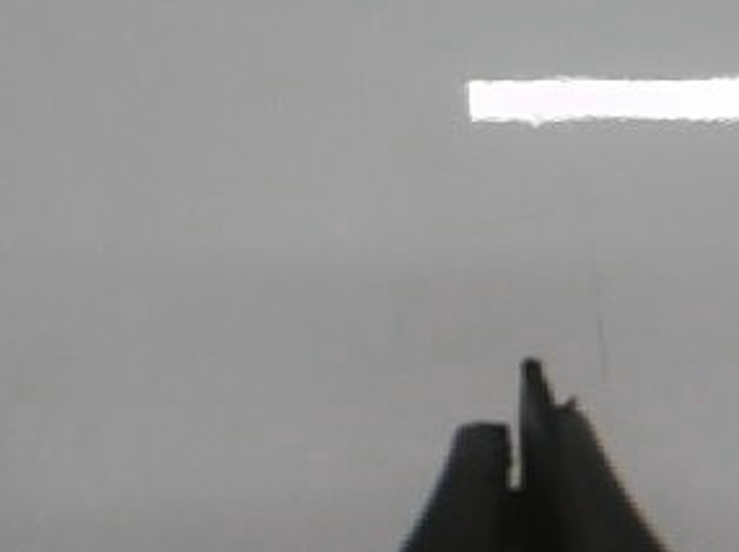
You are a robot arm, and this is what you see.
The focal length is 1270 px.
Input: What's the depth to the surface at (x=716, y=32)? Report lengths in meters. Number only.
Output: 0.311
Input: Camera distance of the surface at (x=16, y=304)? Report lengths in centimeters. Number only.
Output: 34.7
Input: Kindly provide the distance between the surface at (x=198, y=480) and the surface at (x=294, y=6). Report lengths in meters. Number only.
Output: 0.125
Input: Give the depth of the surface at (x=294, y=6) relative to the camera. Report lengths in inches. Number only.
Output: 12.9
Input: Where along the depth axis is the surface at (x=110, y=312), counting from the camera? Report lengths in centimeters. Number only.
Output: 34.3
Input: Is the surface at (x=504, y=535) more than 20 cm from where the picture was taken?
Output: no
